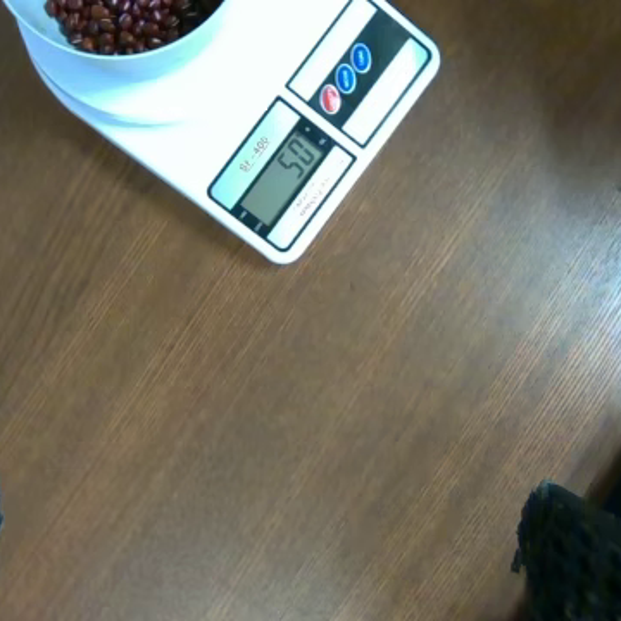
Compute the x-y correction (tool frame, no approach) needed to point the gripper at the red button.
3.4 centimetres right, 4.3 centimetres up

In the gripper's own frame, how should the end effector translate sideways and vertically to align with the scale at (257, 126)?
0.6 centimetres left, 2.8 centimetres up

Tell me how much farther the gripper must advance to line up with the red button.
26.0 centimetres

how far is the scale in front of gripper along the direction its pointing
24.9 centimetres

